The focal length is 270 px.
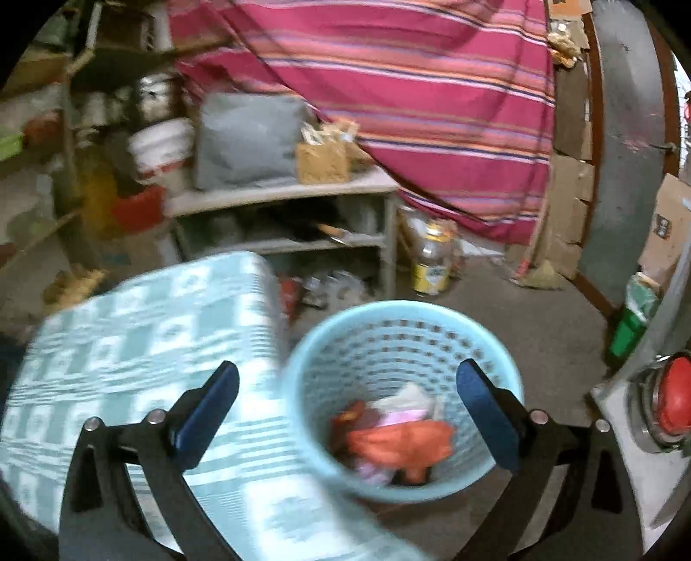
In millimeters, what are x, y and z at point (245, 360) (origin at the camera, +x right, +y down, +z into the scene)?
(-124, 95, 301)

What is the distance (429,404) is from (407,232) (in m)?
0.897

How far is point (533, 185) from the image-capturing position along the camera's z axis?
3.592 ft

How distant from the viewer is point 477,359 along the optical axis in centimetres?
30.1

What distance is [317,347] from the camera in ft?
0.988

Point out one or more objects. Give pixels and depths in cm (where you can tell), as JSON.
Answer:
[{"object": "light blue perforated basket", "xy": [401, 328], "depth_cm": 36.4}, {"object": "glass jar", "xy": [431, 263]}]

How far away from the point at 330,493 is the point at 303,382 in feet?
0.400

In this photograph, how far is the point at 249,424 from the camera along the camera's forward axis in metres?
0.227

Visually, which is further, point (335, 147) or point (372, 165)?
point (372, 165)

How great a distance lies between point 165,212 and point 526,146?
5.359ft

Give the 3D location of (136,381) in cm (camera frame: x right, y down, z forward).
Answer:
(-29.4, 13.8, 26.8)

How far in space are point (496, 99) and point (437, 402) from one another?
4.093ft

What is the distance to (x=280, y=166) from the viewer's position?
0.775 metres

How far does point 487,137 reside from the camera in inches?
37.48

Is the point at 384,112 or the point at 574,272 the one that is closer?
the point at 384,112

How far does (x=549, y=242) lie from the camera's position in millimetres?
1183

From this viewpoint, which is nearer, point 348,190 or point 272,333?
point 272,333

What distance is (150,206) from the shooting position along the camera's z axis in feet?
2.356
